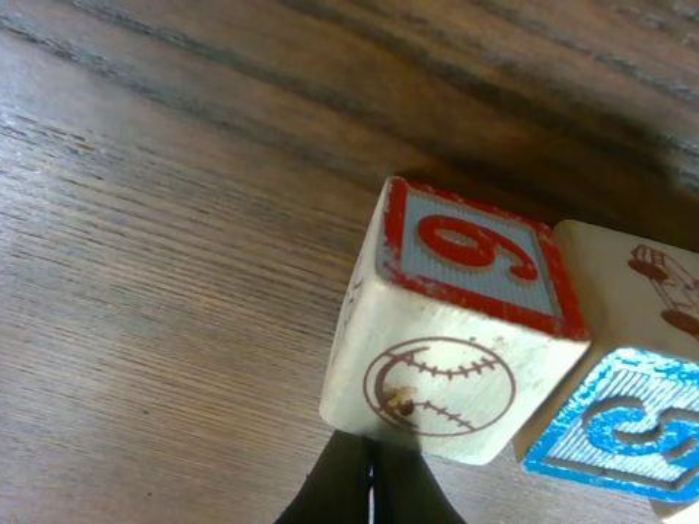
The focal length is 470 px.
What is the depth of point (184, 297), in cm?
9.8
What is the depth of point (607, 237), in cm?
7.5
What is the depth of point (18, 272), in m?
0.099
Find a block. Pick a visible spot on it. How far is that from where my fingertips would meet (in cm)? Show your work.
Where the fingertips would meet: at (369, 433), depth ≈ 9.5 cm
Block: at (459, 342), depth ≈ 5.8 cm
Forward = object depth - fingertip depth = 5.8 - 9.5 = -3.7 cm
Right of the fingertips ≈ 1.1 cm
Down from the fingertips ≈ -2.5 cm
Total distance = √(forward² + right² + down²) = √((-3.7)² + 1.1² + (-2.5)²) = 4.6 cm
